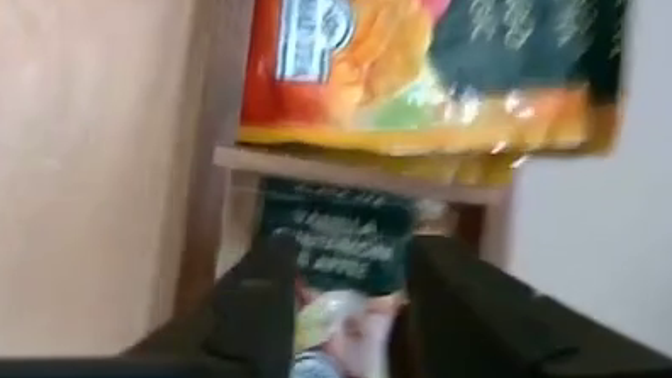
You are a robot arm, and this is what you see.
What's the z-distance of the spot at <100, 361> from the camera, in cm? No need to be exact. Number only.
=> 4
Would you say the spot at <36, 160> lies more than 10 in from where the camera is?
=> no
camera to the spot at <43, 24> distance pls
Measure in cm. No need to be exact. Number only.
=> 13
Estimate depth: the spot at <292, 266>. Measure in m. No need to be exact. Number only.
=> 0.09
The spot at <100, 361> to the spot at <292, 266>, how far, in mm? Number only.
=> 52
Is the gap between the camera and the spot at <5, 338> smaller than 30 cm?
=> yes
